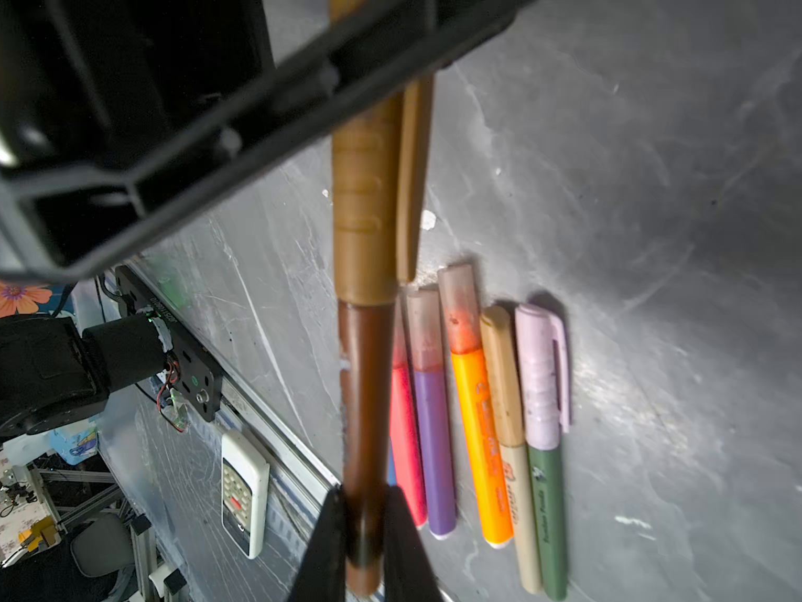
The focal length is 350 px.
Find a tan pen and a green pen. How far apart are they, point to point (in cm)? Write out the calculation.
Tan pen: at (497, 326), depth ≈ 14.6 cm
Green pen: at (543, 355), depth ≈ 14.0 cm
Difference across the image ≈ 1.9 cm
Depth difference = 14.6 - 14.0 = 0.6 cm
Straight-line distance = √(difference across the image² + depth difference²) = √(1.9² + 0.6²) = 2.0 cm
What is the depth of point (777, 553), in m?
0.12
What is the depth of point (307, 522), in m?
0.30
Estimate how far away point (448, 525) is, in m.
0.20
